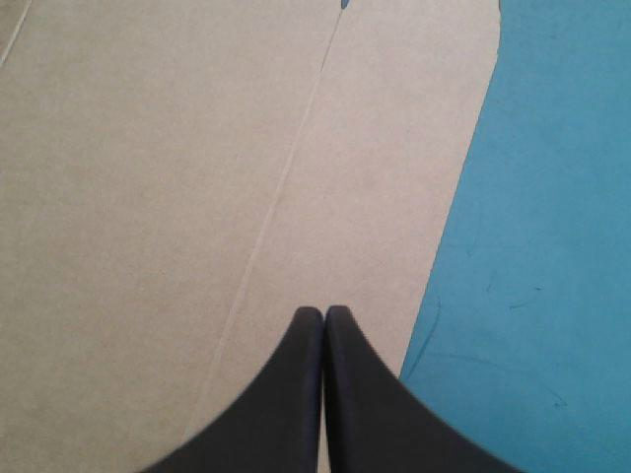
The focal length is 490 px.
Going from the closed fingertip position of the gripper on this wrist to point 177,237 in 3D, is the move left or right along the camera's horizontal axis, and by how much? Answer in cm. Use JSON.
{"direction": "left", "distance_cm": 8.0}

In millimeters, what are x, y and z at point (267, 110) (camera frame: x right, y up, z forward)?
(-28, 62, 295)

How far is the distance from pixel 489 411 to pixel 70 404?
0.23m

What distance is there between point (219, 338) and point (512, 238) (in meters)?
0.18

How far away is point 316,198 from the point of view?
28.7 centimetres

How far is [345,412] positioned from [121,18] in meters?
0.30

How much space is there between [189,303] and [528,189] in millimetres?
208

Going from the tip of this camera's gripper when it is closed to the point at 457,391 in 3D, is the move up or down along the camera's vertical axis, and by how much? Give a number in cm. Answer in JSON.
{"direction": "down", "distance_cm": 6.6}

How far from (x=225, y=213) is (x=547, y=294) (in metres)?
0.19

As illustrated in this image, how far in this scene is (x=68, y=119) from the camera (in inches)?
11.55

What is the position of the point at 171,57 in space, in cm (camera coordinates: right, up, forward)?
(-8.8, 9.6, 30.0)

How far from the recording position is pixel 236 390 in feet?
0.88

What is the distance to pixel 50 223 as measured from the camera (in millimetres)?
284

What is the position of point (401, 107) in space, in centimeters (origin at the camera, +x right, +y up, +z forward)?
(5.3, 6.4, 29.7)

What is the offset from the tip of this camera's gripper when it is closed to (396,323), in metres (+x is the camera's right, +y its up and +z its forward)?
(0.045, -0.030, 0.154)

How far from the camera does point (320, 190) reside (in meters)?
0.29

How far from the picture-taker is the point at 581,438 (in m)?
0.27

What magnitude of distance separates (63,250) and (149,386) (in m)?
0.09

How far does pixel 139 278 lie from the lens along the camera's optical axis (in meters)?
0.28

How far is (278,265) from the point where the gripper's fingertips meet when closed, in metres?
0.16

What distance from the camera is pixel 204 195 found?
0.29 m

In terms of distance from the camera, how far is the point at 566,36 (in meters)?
0.30
